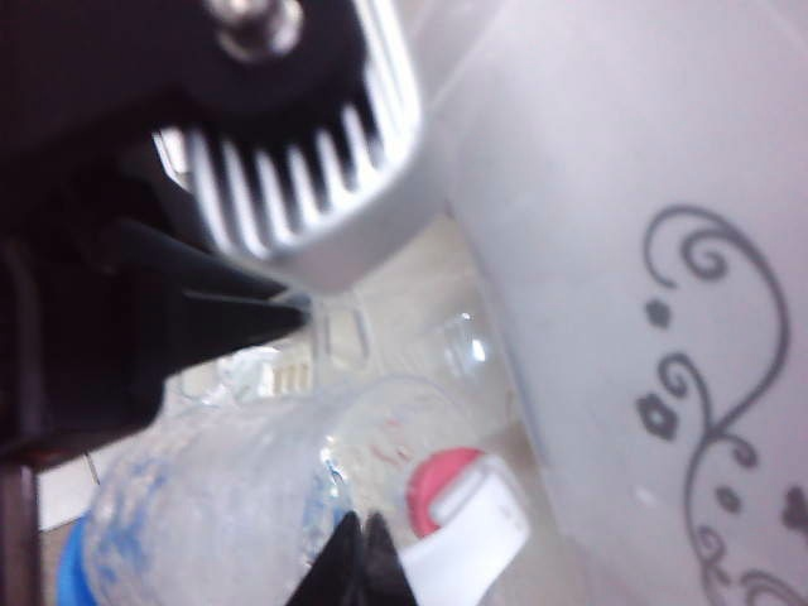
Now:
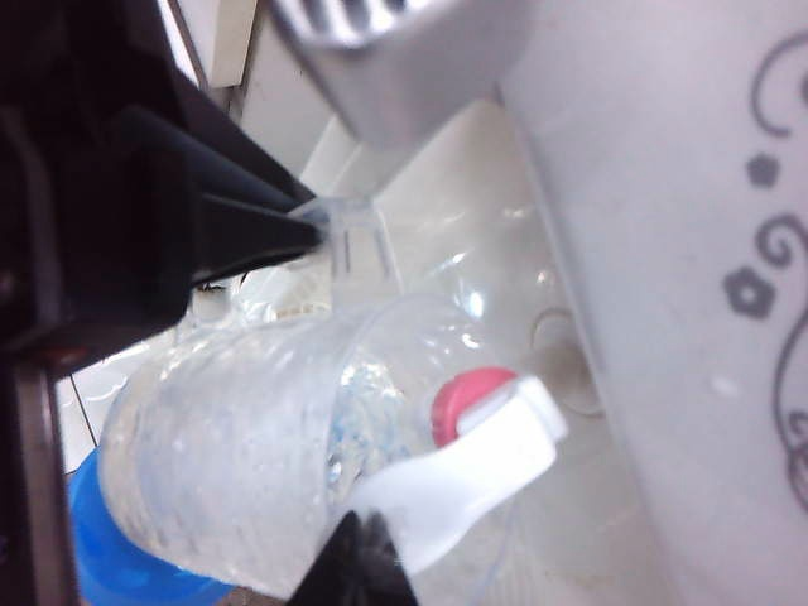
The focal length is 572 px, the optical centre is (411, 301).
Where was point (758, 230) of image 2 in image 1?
[658, 363]
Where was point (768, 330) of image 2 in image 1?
[675, 450]
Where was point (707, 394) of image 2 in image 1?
[632, 502]
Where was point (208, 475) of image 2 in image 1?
[186, 556]
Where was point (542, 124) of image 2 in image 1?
[485, 245]
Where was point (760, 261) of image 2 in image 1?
[663, 390]
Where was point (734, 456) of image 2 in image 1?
[658, 561]
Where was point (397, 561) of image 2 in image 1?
on the gripper
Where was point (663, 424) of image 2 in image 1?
[600, 525]
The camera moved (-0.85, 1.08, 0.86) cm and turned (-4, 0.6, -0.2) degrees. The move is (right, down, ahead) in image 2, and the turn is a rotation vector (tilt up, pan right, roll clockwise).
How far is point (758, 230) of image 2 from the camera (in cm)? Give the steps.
Match in image 1: (658, 363)
Lens distortion: small
Corrected for the turn = (658, 363) rotated by (4, -0.6, 0.2) degrees = (650, 323)
Disparity in x = 650 - 758 = -108 px
Pixels from centre = 650 - 411 = 239 px
Depth = (focal length × move right - pixels from centre × move ahead) / disparity = (572 × (-0.85) - 239 × 0.86) / (-108) = (-486.2 - 205.54) / (-108) = -691.74 / (-108) = 6.4 cm
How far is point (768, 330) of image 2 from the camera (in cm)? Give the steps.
Match in image 1: (675, 450)
Lens distortion: small
Corrected for the turn = (675, 450) rotated by (4, -0.6, 0.2) degrees = (663, 408)
Disparity in x = 663 - 768 = -105 px
Pixels from centre = 663 - 411 = 252 px
Depth = (focal length × move right - pixels from centre × move ahead) / disparity = (572 × (-0.85) - 252 × 0.86) / (-105) = (-486.2 - 216.72) / (-105) = -702.92 / (-105) = 6.7 cm
